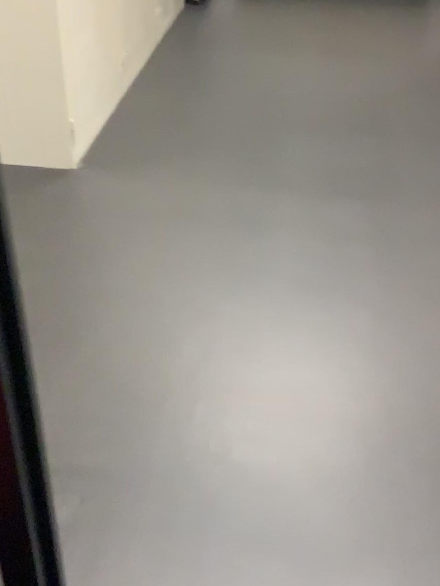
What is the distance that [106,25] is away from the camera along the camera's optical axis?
412cm

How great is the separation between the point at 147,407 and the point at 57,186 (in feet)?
4.89

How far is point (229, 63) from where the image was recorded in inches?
189

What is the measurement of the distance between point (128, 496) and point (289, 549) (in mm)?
401

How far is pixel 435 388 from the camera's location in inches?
88.6

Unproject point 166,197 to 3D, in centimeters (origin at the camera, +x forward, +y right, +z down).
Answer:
(325, -22, -38)

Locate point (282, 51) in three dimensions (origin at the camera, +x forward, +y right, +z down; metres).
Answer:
(5.03, 0.38, -1.48)

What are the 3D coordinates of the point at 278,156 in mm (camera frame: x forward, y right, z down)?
(3637, 263, -611)

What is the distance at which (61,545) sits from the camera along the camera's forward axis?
5.71ft

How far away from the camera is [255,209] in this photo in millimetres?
3180

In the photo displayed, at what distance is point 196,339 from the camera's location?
2431mm

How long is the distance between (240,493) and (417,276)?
1.21 m

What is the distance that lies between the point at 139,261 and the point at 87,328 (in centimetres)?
43

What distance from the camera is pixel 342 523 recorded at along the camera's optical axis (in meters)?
1.82

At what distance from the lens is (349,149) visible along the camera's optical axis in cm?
373

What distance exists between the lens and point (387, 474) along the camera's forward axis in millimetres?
1952
